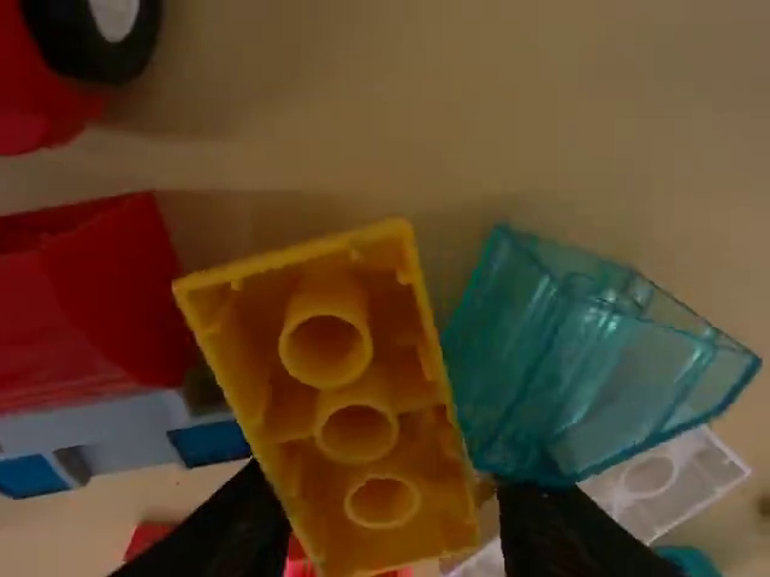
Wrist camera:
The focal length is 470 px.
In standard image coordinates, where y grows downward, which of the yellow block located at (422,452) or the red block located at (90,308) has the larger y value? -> the yellow block
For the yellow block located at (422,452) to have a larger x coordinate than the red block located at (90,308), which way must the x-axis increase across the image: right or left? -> right
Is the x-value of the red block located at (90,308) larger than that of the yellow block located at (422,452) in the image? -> no
